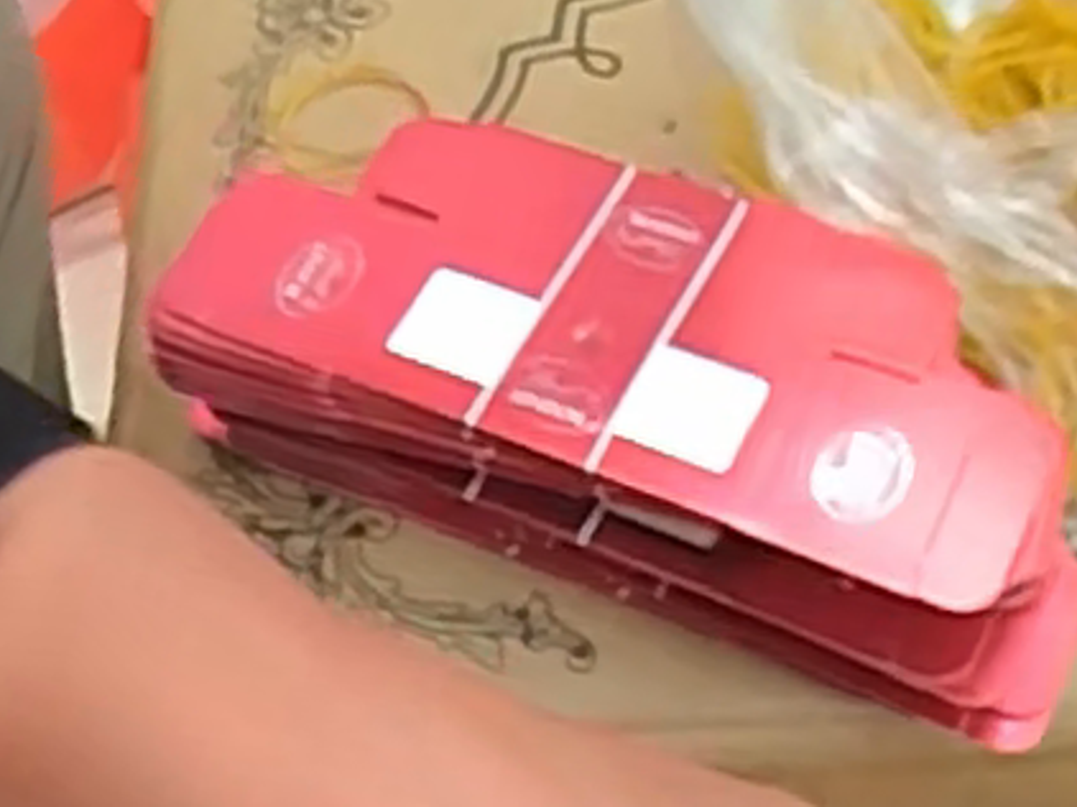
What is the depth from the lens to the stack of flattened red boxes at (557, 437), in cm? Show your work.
Edges: (177, 253), (1076, 609)
True size across the view ≈ 21.0 cm
Size in pixels = √((1076 - 177)² + (609 - 253)²) = 967 px
Focal length ≈ 1760 px
Distance = focal length · true size / size in pixels = 1760 · 21.0 / 967 = 38.2 cm
